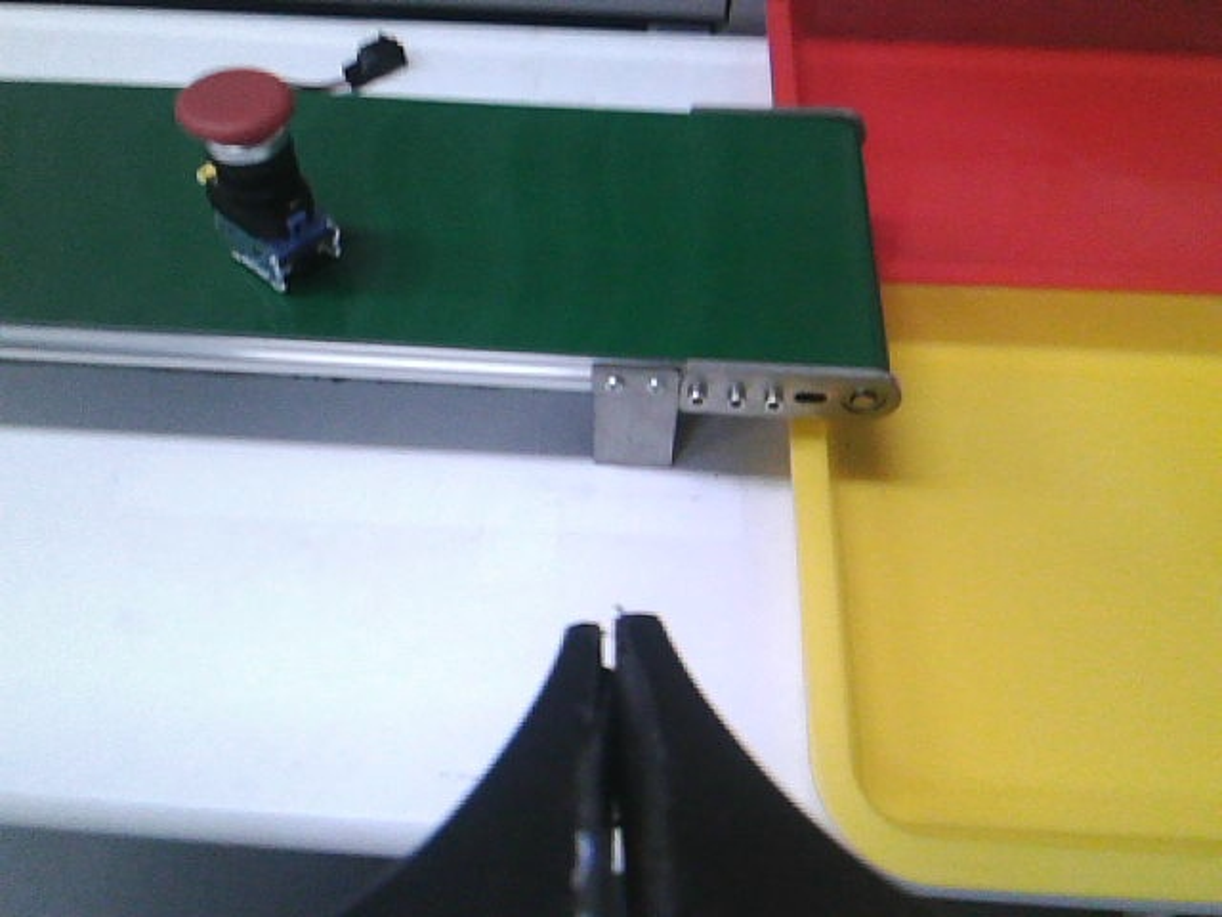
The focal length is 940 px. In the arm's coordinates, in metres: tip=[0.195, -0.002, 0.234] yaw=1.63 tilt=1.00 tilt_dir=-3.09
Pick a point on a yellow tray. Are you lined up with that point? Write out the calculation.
Yellow tray: at (1032, 633)
Spot straight below the gripper: below the picture
Offset right in the picture ≈ 0.154 m
Offset up in the picture ≈ 0.106 m
Picture right, in the arm's axes = (cos(yaw), sin(yaw)) = (cos(1.63), sin(1.63)) = (-0.059, 0.998)
Picture up, in the arm's axes = (-sin(yaw), cos(yaw)) = (-0.998, -0.059)
Move = offset right × picture right + offset up × picture up = 0.154 × (-0.059, 0.998) + 0.106 × (-0.998, -0.059) = (-0.115, 0.147) m
Target = tip + move = (0.195, -0.002) + (-0.115, 0.147) = (0.080, 0.145) m
Length of the move = √((-0.115)² + 0.147²) = 0.187 m
Lined up (within 0.02 m)? 0.187 ≥ 0.02, so no
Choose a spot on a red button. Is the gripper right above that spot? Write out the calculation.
Red button: at (254, 176)
Spot straight below the gripper: below the picture
Offset right in the picture ≈ -0.126 m
Offset up in the picture ≈ 0.230 m
Picture right, in the arm's axes = (cos(yaw), sin(yaw)) = (cos(1.63), sin(1.63)) = (-0.059, 0.998)
Picture up, in the arm's axes = (-sin(yaw), cos(yaw)) = (-0.998, -0.059)
Move = offset right × picture right + offset up × picture up = -0.126 × (-0.059, 0.998) + 0.230 × (-0.998, -0.059) = (-0.222, -0.139) m
Target = tip + move = (0.195, -0.002) + (-0.222, -0.139) = (-0.027, -0.141) m
Length of the move = √((-0.222)² + (-0.139)²) = 0.262 m
Lined up (within 0.02 m)? 0.262 ≥ 0.02, so no
